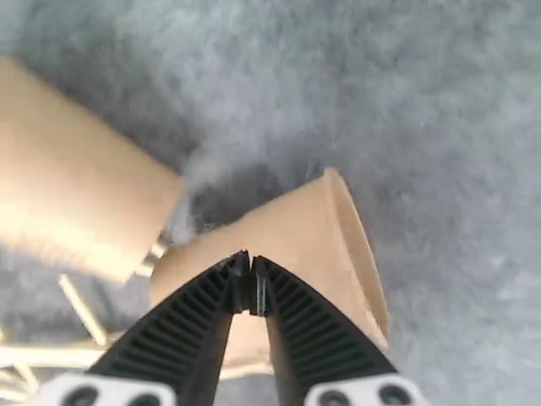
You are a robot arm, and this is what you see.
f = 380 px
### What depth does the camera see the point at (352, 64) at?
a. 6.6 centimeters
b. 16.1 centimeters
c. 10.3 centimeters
b

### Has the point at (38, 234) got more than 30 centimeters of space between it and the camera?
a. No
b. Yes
a

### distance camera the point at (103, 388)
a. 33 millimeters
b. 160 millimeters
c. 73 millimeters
c

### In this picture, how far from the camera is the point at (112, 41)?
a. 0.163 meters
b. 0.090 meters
a

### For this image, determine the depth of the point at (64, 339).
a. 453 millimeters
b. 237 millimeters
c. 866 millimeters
b

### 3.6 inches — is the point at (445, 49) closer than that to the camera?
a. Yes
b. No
b

